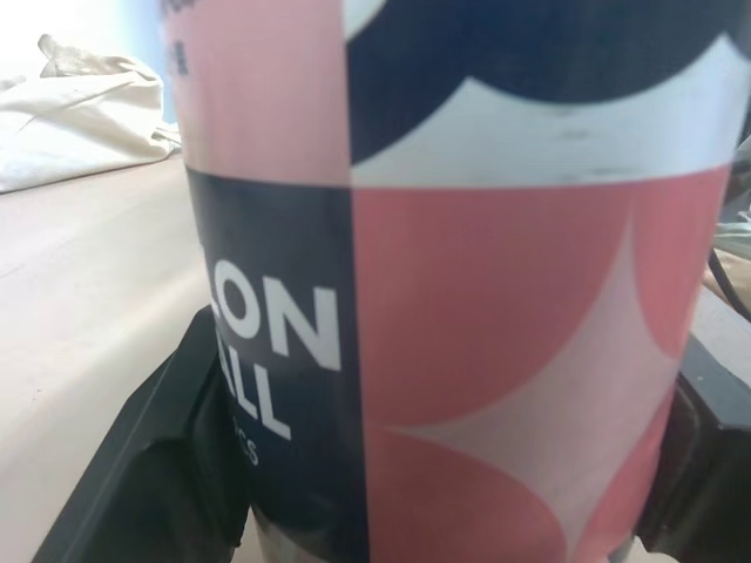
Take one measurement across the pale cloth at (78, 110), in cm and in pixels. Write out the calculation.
Physical span ≈ 12.9 cm
Edge pixels: (65, 46), (91, 173)
Span in the image = √((91 - 65)² + (173 - 46)²) = 130 px
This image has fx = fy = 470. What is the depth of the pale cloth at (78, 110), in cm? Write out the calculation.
Depth = focal length · physical span / span in the image = 470 · 12.9 / 130 = 46.6 cm
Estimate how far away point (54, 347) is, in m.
0.176
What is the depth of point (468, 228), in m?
0.043
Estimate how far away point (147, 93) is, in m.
0.509
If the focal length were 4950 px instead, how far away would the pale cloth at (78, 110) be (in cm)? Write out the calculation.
Depth = focal length · physical span / span in the image = 4950 · 12.9 / 130 = 491.2 cm
